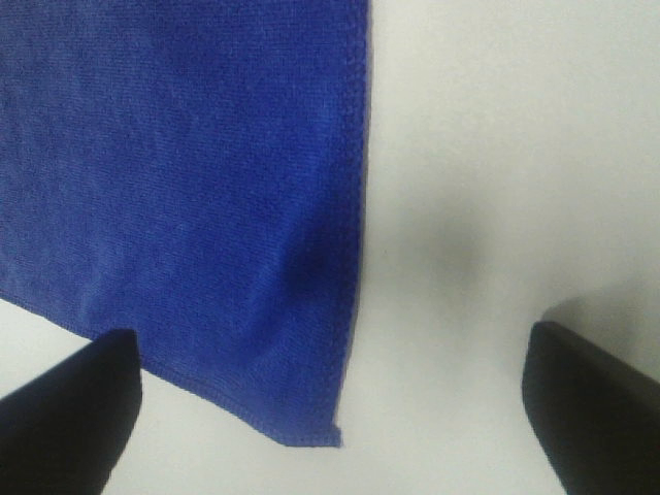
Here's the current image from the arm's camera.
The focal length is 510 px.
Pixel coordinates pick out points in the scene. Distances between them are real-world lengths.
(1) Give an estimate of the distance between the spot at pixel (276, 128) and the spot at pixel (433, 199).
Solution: ~4.5 cm
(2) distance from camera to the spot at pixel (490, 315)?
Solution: Its depth is about 12.4 cm.
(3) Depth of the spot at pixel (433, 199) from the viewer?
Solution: 12.2 cm, roughly.
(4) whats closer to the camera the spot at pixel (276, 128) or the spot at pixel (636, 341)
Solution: The spot at pixel (636, 341).
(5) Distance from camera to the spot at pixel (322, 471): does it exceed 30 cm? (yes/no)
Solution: no
